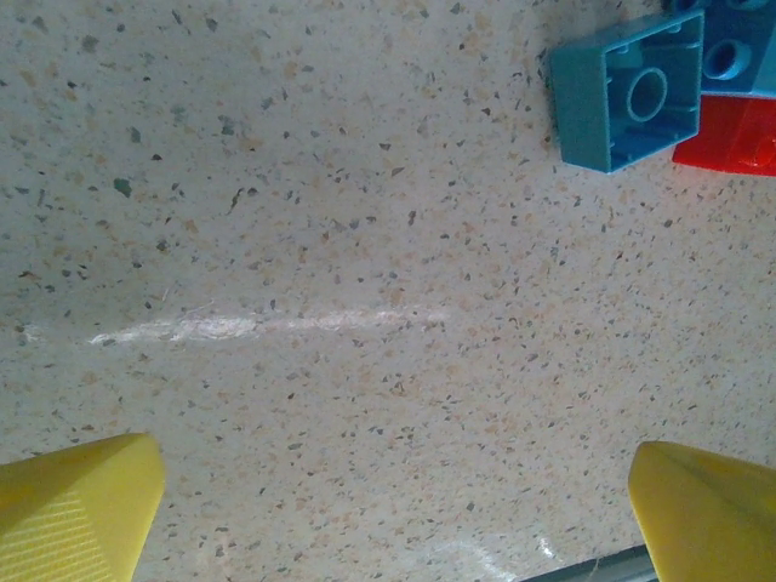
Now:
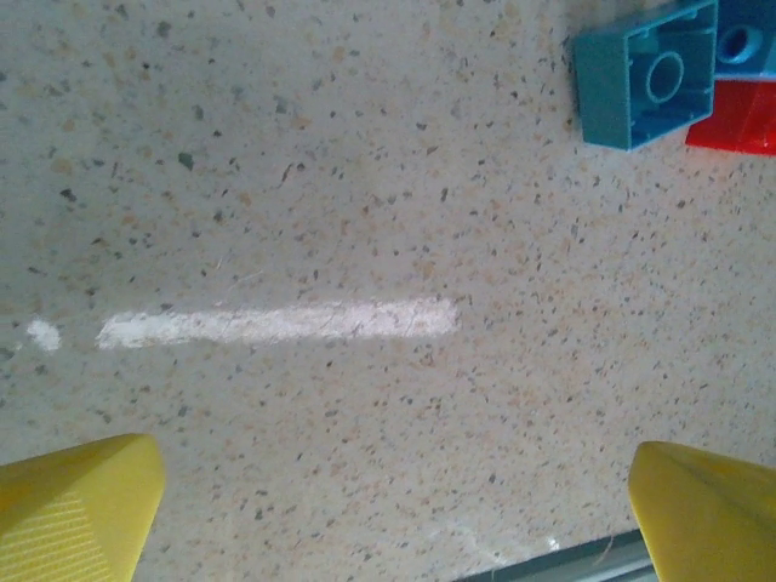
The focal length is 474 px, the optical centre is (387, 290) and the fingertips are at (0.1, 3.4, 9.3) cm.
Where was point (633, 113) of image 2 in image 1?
[614, 131]
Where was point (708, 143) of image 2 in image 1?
[696, 161]
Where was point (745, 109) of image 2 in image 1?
[734, 127]
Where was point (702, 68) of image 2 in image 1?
[687, 85]
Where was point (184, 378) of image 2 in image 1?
[132, 415]
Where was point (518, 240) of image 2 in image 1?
[493, 264]
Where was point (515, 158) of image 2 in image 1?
[489, 178]
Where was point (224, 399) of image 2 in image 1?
[177, 435]
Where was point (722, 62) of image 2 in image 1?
[708, 78]
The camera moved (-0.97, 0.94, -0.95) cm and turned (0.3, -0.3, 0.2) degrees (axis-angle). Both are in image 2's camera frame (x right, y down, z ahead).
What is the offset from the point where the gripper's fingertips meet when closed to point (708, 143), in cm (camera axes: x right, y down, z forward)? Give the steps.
Same point in image 1: (696, 161)
Lens distortion: small
With the camera's turn undone = (696, 161) rotated by (-0.3, 0.3, -0.2) degrees = (699, 162)
Disparity in y = 162 - 143 = 19 px
Pixels from centre = 162 - 290 = -128 px
Depth = (focal length × move down - pixels from centre × move ahead) / disparity = (474 × 0.94 - (-128) × (-0.95)) / 19 = (445.56 - 121.6) / 19 = 323.96 / 19 = 17.1 cm
Right of the camera ≈ 11.7 cm
Down from the camera ≈ -5.4 cm
From the fingertips = (right, down, depth) - fingertips = (11.7, -5.4, 17.1) - (0.1, 3.4, 9.3) = (11.6, -8.8, 7.8) cm
If I closed now, would that point be between the fingertips? no
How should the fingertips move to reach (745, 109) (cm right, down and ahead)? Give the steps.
Same point in image 1: (734, 127)
Lens distortion: small
With the camera's turn undone = (734, 127) rotated by (-0.3, 0.3, -0.2) degrees = (737, 128)
Disparity in y = 128 - 109 = 19 px
Pixels from centre = 128 - 290 = -162 px
Depth = (focal length × move down - pixels from centre × move ahead) / disparity = (474 × 0.94 - (-162) × (-0.95)) / 19 = (445.56 - 153.9) / 19 = 291.66 / 19 = 15.4 cm
Right of the camera ≈ 11.8 cm
Down from the camera ≈ -6.0 cm
From the fingertips = (right, down, depth) - fingertips = (11.8, -6.0, 15.4) - (0.1, 3.4, 9.3) = (11.7, -9.4, 6.1) cm
If I closed now, would that point be between the fingertips? no
